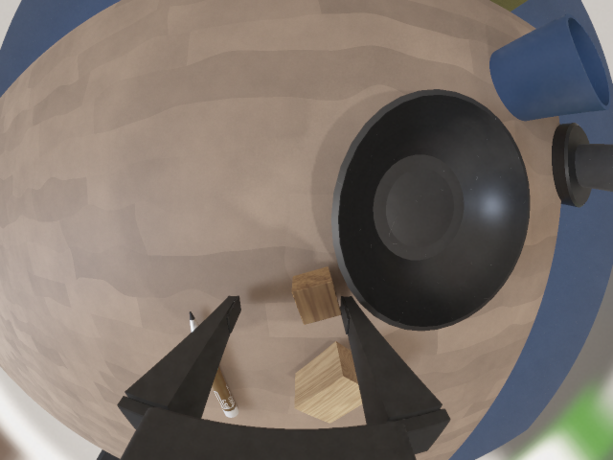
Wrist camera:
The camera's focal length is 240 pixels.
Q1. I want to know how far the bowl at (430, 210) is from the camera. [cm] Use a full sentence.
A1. Seen from the camera, the bowl at (430, 210) lies at a depth of 14.2 centimeters.

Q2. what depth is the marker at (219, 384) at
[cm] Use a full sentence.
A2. In camera coordinates, the marker at (219, 384) has a depth of 16.1 centimeters.

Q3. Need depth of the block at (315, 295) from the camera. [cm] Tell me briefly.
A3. The camera depth at the block at (315, 295) is 13.1 centimeters.

